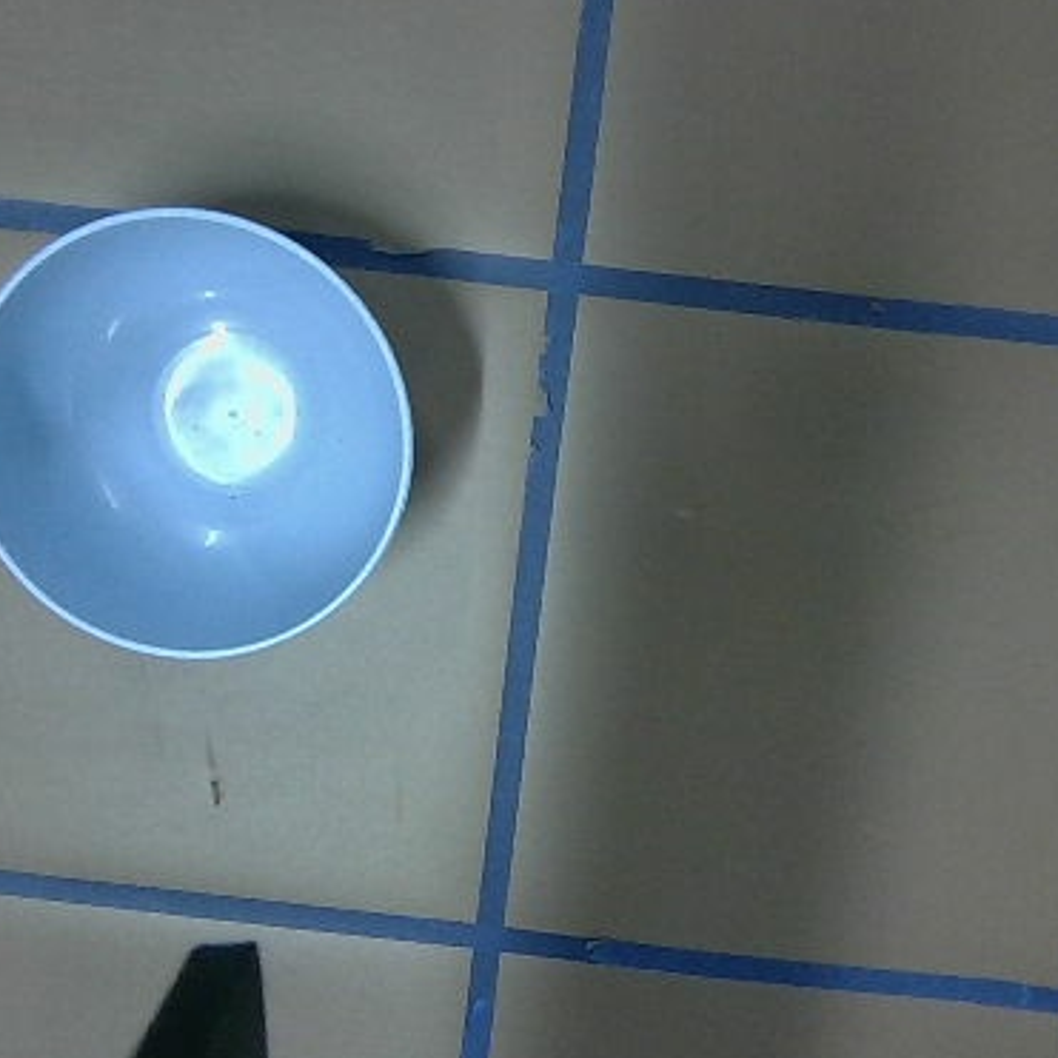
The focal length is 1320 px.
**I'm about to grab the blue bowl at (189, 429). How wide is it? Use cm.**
13.4 cm

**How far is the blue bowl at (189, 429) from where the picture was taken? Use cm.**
43.7 cm

